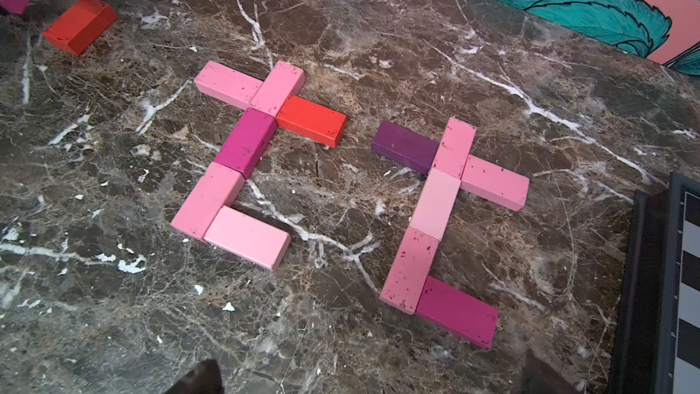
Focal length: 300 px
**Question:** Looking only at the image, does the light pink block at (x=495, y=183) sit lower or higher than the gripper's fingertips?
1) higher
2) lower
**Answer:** 1

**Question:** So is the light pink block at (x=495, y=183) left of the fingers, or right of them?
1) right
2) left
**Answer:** 1

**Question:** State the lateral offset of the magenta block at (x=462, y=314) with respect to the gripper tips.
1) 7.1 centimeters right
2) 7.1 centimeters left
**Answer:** 1

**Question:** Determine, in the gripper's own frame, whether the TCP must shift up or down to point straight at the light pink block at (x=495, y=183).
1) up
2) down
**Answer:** 2

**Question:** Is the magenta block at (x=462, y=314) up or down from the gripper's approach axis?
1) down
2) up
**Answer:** 1

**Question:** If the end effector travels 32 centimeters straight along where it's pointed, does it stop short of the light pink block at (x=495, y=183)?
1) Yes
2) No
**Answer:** 2

